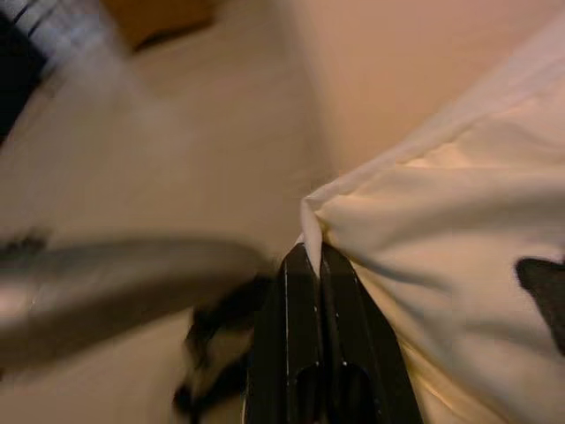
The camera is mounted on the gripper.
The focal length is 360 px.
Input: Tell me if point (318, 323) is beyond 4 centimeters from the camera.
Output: yep
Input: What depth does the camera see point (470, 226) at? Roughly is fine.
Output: 8 centimeters
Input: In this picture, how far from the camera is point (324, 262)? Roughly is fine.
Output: 9 centimeters
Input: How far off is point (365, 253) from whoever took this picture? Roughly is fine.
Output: 9 centimeters
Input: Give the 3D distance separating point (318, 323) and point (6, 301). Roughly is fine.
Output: 26 centimeters
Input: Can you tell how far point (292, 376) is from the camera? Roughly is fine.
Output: 7 centimeters
